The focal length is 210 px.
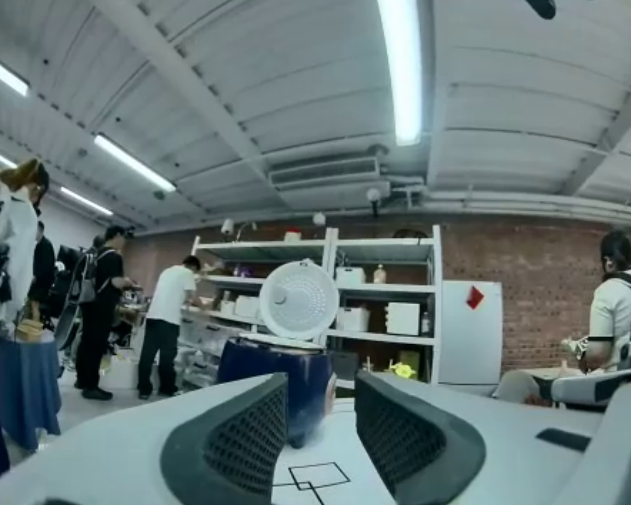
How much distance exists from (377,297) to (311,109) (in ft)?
6.372

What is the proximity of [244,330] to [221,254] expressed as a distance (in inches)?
51.32

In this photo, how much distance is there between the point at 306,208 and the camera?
2884 mm

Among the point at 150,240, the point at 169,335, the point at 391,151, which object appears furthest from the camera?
the point at 150,240

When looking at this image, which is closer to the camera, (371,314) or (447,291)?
(447,291)

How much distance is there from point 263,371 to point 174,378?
7.280 ft

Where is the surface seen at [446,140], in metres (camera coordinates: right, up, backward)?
(1.263, 1.116, -1.798)

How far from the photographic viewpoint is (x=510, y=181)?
2029 millimetres

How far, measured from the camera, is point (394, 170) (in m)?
2.364

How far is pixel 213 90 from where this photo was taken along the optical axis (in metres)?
1.607

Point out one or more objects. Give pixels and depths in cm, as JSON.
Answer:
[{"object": "cooker", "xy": [307, 384], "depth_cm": 38.3}]

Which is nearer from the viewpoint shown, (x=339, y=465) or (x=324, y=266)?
(x=339, y=465)

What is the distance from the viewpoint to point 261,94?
1654 mm

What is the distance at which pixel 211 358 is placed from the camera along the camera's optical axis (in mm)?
2008

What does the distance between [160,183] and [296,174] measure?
175.1 centimetres

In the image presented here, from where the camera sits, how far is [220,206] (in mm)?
3697

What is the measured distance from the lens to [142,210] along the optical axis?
406.4cm

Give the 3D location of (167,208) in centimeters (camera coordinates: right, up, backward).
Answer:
(-304.9, 93.5, -395.0)
